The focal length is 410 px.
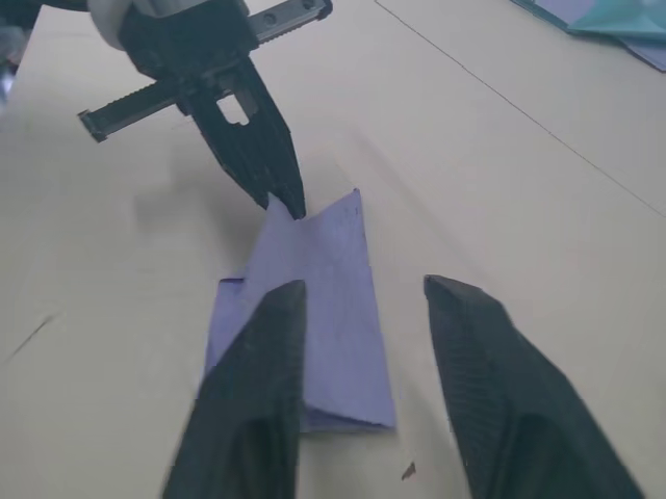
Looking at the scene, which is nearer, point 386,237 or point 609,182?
point 386,237

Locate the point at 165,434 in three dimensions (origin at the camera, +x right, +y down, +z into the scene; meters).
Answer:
(-0.058, 0.065, 0.139)

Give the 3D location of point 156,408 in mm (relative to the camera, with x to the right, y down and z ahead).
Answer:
(-64, 58, 145)

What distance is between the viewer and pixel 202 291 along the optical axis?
0.182m

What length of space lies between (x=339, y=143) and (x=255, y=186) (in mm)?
108

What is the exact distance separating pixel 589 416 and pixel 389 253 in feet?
0.488

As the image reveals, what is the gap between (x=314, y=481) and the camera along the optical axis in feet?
0.429

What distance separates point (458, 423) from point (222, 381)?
0.152 feet

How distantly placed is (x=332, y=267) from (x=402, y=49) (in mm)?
278

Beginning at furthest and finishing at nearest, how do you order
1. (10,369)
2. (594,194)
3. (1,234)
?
(594,194) > (1,234) > (10,369)

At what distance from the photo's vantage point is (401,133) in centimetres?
28.1

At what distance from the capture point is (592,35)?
43.4 centimetres

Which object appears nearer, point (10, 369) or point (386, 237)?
point (10, 369)

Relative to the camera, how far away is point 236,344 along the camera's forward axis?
0.071 metres

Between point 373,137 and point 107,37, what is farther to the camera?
point 373,137

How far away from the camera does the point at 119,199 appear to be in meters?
0.218

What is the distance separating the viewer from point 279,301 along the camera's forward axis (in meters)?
0.083

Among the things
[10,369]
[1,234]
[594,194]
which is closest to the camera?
[10,369]

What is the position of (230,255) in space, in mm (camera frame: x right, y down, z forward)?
(-50, 4, 198)

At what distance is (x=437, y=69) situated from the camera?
0.355 metres

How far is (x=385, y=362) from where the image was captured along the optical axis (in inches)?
6.41

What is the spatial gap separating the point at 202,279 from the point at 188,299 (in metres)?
0.012

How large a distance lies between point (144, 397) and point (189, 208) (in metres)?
0.104
